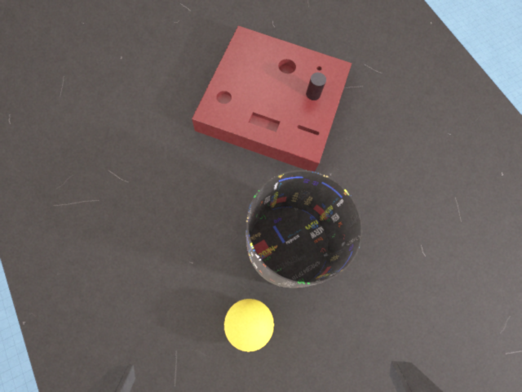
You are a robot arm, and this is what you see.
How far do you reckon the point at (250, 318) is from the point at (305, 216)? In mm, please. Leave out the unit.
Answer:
120
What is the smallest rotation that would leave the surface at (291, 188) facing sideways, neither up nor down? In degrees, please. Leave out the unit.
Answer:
1
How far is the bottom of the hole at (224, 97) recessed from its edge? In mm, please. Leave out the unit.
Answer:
6
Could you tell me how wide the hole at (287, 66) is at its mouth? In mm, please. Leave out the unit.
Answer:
20
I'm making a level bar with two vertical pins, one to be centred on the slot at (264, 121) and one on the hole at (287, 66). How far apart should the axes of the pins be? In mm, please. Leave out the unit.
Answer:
78
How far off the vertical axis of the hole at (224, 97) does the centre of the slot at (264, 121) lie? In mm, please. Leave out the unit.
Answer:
52
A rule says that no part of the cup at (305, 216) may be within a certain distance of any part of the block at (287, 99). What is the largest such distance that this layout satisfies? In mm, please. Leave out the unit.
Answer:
43
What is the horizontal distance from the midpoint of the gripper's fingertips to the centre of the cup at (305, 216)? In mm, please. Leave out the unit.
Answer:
87
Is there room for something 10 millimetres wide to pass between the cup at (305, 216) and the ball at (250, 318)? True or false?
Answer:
true
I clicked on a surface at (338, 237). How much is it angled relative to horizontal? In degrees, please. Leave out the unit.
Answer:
87
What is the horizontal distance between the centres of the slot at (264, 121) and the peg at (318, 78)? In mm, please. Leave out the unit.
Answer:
66
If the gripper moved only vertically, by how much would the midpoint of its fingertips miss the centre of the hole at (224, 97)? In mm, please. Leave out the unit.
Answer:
234
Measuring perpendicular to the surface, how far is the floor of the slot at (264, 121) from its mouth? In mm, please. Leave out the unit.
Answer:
6
